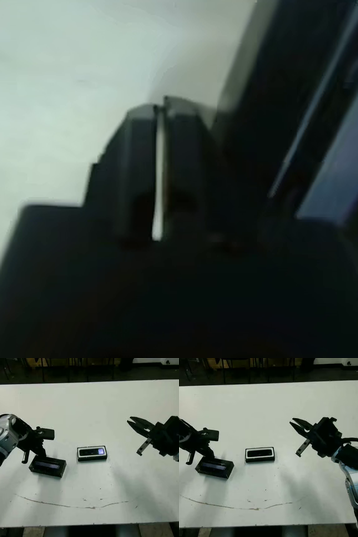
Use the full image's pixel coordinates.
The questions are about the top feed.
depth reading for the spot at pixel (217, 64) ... 0.105m.
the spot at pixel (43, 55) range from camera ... 0.106m.
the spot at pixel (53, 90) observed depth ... 0.110m.
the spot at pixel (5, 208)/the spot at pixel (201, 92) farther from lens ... The spot at pixel (5, 208).
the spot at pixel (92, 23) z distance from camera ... 0.101m.
